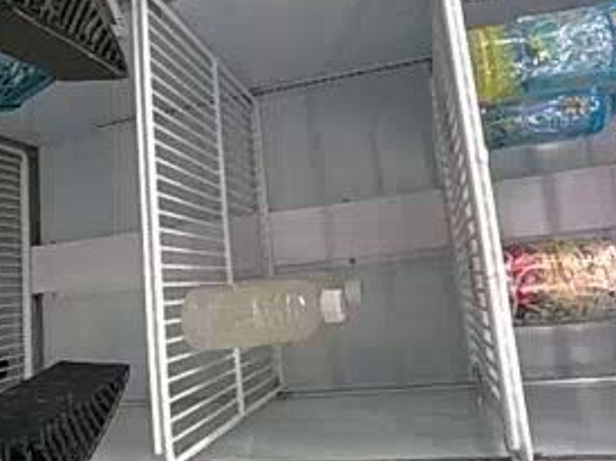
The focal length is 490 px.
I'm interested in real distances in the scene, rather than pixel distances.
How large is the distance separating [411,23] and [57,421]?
604 mm

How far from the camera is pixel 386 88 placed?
752 millimetres

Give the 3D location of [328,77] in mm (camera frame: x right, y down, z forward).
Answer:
(31, -234, 734)

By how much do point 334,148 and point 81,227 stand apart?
0.482 meters

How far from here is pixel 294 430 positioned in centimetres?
51.6

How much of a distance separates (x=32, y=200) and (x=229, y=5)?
0.589 metres

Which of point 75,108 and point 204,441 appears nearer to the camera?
point 204,441

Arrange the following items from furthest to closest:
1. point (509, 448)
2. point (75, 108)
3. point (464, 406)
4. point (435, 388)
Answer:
1. point (75, 108)
2. point (435, 388)
3. point (464, 406)
4. point (509, 448)

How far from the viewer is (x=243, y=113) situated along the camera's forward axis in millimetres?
772

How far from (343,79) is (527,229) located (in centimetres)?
34.7

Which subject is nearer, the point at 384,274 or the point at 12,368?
the point at 384,274

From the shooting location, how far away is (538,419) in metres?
0.467

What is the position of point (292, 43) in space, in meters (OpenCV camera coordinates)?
(-0.020, -0.244, 0.626)

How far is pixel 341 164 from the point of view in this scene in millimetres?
763

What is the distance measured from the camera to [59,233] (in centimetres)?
88.9

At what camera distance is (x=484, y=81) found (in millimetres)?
396

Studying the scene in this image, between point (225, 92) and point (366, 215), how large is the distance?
27.7cm

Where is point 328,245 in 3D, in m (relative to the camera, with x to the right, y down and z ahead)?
(0.030, 0.021, 0.738)

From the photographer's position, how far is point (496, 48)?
38.9cm

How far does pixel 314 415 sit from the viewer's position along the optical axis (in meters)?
0.580

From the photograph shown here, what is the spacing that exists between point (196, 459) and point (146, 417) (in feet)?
0.775

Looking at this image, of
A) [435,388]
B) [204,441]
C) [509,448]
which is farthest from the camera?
[435,388]
